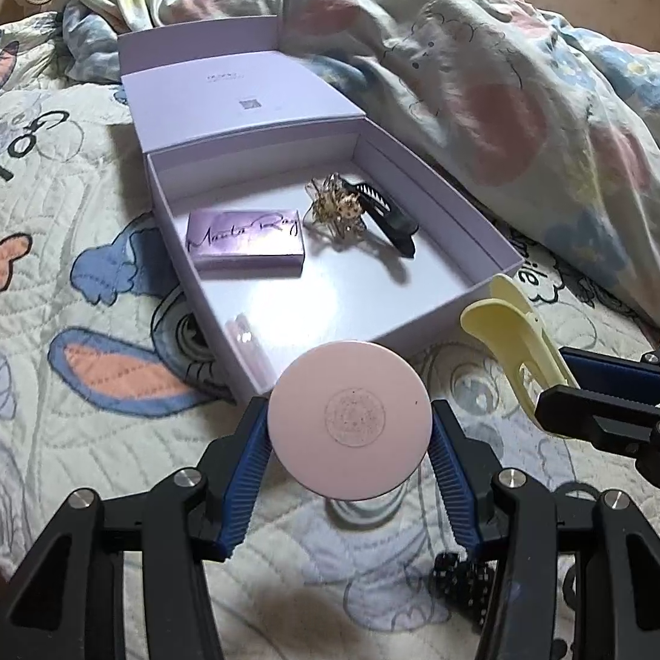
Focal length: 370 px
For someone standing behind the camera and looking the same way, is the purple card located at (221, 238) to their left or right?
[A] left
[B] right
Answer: [A]
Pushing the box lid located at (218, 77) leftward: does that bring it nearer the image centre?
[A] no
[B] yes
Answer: [A]
